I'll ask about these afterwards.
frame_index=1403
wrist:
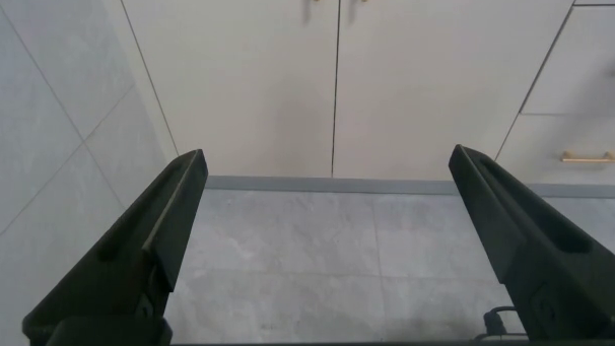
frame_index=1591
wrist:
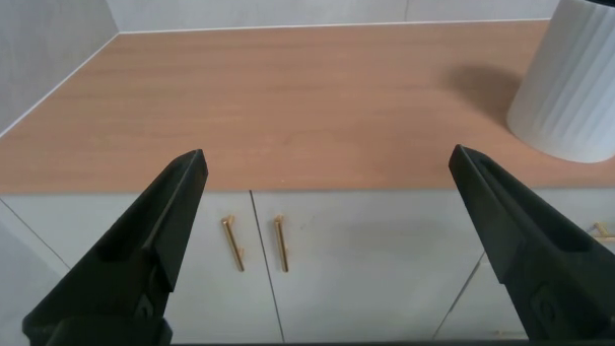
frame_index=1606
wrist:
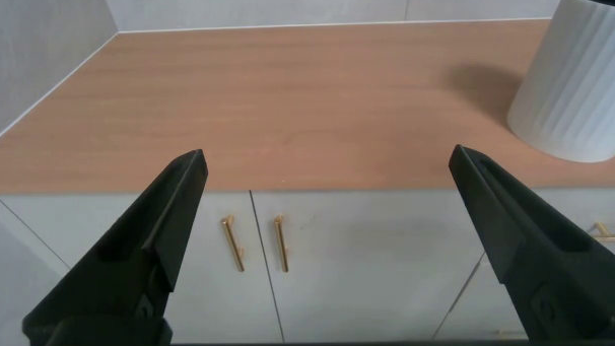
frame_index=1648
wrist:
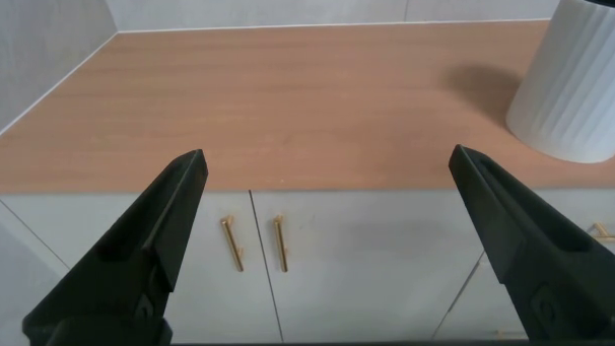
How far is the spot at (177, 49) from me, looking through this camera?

about 81.0 centimetres

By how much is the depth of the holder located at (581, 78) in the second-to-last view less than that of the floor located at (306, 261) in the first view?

47.3 centimetres

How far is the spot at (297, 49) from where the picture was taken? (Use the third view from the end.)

about 79.2 centimetres

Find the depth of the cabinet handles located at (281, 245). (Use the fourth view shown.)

about 53.9 centimetres

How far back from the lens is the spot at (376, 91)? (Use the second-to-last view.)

about 62.7 centimetres

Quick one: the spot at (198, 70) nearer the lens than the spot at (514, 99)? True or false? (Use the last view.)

false

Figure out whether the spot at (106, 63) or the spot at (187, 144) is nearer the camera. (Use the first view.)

the spot at (106, 63)

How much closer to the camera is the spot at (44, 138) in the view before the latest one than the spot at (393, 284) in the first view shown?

27.3 centimetres

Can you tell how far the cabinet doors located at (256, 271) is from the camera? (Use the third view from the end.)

about 66.1 centimetres

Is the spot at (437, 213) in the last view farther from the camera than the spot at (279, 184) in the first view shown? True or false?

false

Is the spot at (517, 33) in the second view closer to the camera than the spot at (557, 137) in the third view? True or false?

false

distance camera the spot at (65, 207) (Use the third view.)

about 51.2 centimetres

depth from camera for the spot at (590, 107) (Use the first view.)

about 72.2 centimetres

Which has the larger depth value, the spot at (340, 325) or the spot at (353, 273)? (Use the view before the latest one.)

the spot at (340, 325)

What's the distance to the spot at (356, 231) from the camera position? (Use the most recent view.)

about 54.9 centimetres

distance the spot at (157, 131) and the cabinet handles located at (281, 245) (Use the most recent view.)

about 28.1 centimetres

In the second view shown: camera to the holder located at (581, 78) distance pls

about 40.4 centimetres

